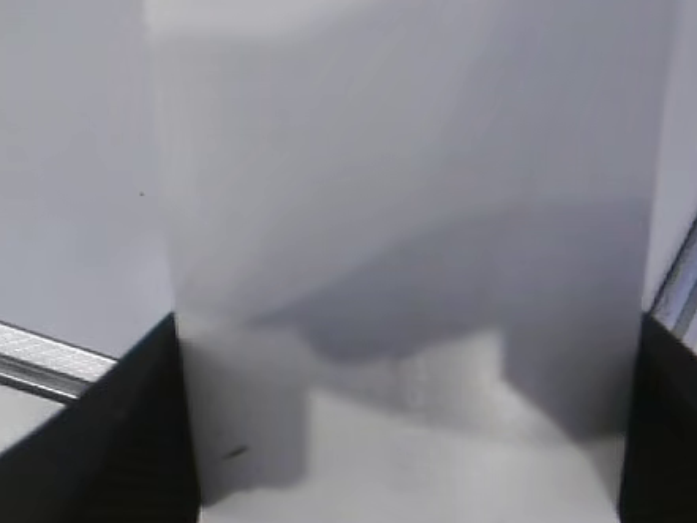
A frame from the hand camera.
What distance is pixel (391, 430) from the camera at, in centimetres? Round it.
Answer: 13 cm.
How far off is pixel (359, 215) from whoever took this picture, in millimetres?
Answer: 113 mm.
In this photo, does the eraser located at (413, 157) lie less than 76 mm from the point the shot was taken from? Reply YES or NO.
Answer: NO.
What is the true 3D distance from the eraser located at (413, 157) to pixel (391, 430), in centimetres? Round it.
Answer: 5 cm.
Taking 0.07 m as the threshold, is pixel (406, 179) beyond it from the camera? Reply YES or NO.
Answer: YES.
